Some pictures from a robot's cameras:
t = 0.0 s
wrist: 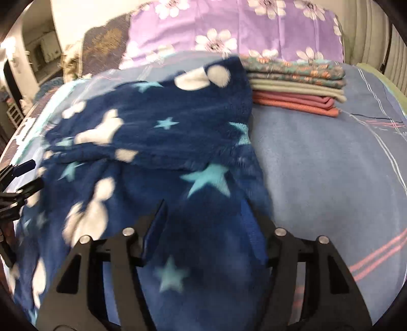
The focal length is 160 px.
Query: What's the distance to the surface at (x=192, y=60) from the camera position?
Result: 50.9 centimeters
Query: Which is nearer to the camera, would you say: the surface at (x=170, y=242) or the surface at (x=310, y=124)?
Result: the surface at (x=170, y=242)
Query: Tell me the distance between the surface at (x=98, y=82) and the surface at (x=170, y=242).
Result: 80.1 centimeters
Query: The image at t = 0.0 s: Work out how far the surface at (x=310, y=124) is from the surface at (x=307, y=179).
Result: 11.1 centimeters
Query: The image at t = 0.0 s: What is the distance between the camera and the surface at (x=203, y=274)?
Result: 8.9 centimeters
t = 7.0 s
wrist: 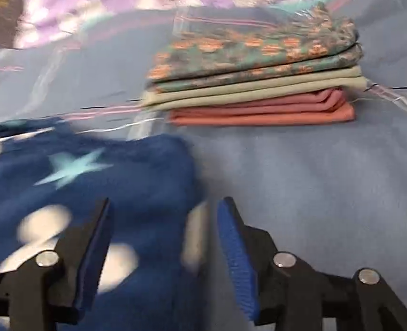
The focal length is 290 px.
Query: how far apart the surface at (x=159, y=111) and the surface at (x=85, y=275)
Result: 28.6 centimeters
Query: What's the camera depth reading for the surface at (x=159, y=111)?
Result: 34.6 centimeters
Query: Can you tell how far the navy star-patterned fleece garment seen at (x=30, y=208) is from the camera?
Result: 19.4 centimeters
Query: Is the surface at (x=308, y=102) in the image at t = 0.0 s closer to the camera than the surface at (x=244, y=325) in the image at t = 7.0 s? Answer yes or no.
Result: no
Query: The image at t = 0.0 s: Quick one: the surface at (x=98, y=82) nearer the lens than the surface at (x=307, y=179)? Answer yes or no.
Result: no
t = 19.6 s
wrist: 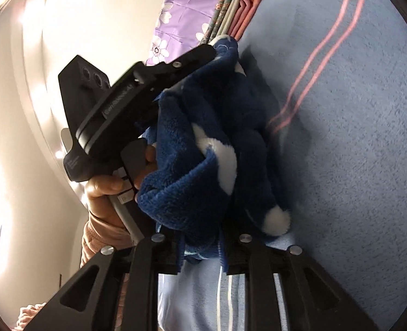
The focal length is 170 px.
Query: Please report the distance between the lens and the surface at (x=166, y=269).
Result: 6.6 centimeters
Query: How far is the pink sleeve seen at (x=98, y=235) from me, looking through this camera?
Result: 17.5 centimeters
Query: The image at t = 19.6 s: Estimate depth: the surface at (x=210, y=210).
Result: 8.8 centimeters
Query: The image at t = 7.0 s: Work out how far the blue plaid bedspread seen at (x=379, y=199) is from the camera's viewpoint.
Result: 21.2 centimeters
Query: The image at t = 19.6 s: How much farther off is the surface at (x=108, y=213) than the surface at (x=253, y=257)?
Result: 10.4 centimeters
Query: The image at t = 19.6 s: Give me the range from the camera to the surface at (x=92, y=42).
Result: 95.1 centimeters
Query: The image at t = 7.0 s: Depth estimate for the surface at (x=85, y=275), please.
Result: 7.8 centimeters
